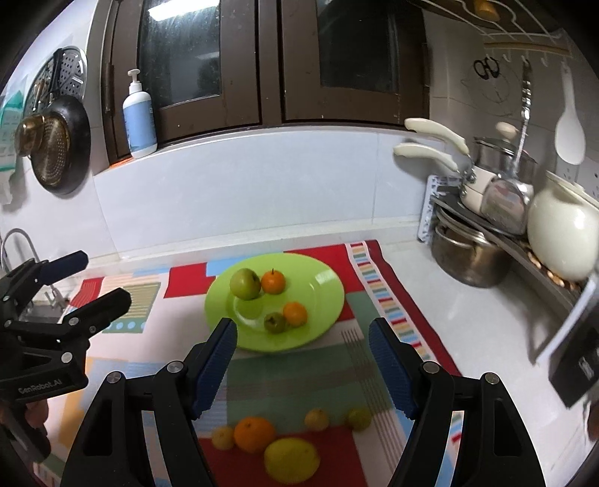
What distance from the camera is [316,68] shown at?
0.348 metres

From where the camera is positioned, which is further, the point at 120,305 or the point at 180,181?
the point at 180,181

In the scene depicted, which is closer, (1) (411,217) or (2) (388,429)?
(2) (388,429)

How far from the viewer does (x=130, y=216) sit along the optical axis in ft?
1.237

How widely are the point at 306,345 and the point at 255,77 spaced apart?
48.4 centimetres

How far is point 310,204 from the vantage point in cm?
44.7

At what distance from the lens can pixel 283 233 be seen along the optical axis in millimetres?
464

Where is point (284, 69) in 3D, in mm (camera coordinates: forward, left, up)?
(340, 36, 370)

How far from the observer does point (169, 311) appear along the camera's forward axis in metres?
0.347

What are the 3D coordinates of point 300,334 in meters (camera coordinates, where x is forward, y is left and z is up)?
(0.295, 0.004, -0.102)

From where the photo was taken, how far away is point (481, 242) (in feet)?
1.027

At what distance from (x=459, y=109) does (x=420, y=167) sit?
188 millimetres

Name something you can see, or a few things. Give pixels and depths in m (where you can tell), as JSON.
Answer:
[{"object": "sink tap", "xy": [18, 230]}, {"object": "green apple", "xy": [245, 284], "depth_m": 0.347}, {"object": "small dark green fruit", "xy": [275, 322], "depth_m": 0.296}, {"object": "green plate", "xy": [322, 296], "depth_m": 0.358}, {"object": "lemon", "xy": [292, 460]}]

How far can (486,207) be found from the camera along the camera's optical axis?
29.9cm

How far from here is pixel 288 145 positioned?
375mm

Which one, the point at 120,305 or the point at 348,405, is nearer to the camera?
the point at 120,305

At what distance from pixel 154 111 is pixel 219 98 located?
0.146m

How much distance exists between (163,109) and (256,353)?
0.491 m
